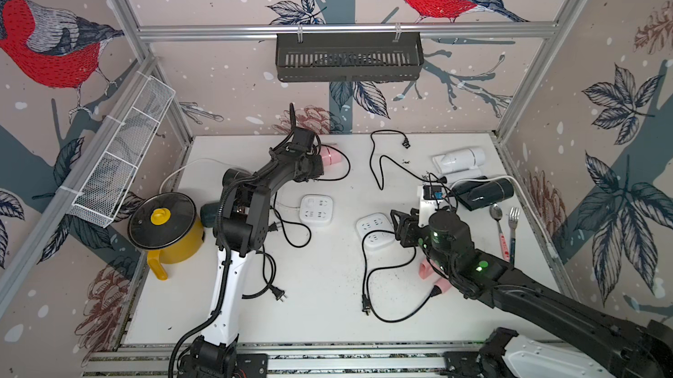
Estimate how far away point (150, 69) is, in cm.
93.8
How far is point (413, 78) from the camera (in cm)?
92.3
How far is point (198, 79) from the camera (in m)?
1.093
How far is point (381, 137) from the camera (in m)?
1.224
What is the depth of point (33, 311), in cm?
64.4
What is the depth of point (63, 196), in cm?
64.3
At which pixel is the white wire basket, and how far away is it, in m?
(99, 200), 0.732 m
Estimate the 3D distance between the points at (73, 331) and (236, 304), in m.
0.405
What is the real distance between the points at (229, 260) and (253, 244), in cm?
5.7
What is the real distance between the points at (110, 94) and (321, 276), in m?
0.741
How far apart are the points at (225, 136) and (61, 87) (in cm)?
56.7
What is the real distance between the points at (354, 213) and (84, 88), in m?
0.762
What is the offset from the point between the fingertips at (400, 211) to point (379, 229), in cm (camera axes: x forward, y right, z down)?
13.0, -3.3, 6.9
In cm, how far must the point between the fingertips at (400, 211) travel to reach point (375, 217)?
16.9
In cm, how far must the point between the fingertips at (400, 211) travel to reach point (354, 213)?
20.9
